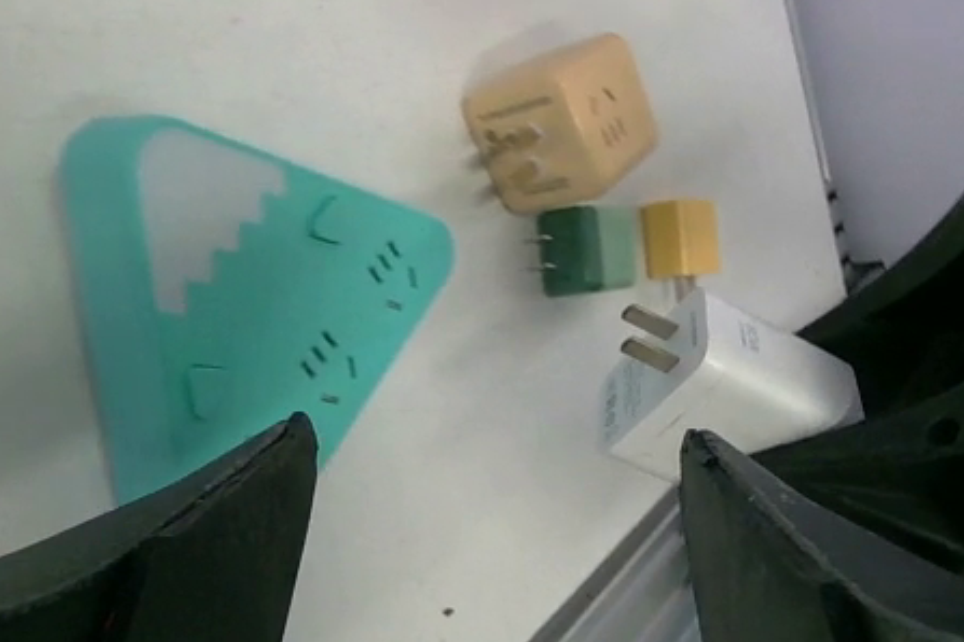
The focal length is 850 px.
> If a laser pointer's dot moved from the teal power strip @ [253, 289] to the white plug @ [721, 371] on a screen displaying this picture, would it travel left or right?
right
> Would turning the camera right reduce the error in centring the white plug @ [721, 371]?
yes
